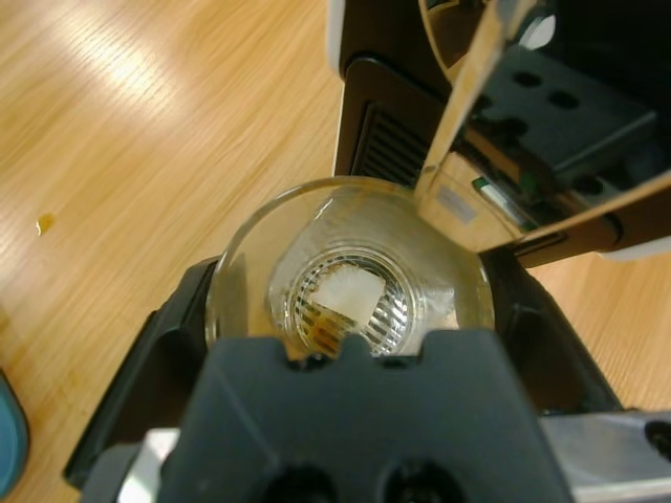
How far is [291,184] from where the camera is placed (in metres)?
0.200

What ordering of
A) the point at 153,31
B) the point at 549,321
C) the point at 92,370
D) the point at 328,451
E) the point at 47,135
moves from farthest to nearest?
the point at 153,31 → the point at 47,135 → the point at 92,370 → the point at 549,321 → the point at 328,451

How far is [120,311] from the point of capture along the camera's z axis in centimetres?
17.4

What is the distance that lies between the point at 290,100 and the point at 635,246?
205 millimetres

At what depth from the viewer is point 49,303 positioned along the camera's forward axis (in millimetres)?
170

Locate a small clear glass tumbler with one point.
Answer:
(351, 298)

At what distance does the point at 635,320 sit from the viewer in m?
0.210

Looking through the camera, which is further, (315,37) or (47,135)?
(315,37)

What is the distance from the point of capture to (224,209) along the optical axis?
19.2 cm

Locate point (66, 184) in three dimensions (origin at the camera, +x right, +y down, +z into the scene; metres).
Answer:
(-0.165, -0.052, 0.184)

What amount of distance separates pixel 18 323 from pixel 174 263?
3.46 inches

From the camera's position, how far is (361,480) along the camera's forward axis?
4.0 cm

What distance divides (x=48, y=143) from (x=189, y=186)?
0.297 feet

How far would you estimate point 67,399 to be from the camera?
0.162 metres

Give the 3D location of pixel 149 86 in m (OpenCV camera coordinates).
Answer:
(-0.126, -0.121, 0.202)

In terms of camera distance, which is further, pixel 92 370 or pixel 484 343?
pixel 92 370

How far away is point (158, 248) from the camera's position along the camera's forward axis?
0.600 feet

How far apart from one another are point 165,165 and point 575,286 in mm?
279
